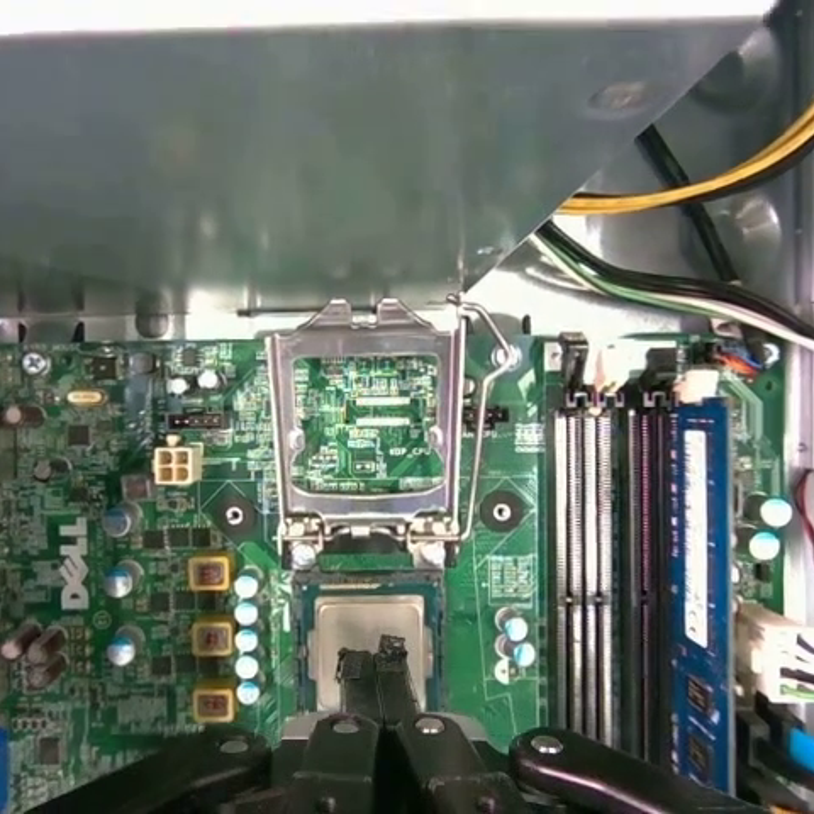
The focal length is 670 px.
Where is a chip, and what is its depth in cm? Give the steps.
Location: (212, 568)
Opposite edges: (187, 572), (231, 572)
Apparent size = 231 − 187 = 44 px
Actual size ≈ 1.2 cm
Distance = focal length × actual size ÷ apparent size = 670 × 1.2 ÷ 44 = 18.3 cm
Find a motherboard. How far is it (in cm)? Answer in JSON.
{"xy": [221, 516], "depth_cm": 18.9}
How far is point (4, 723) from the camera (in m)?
0.190
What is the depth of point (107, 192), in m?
0.085
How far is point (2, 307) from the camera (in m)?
0.180
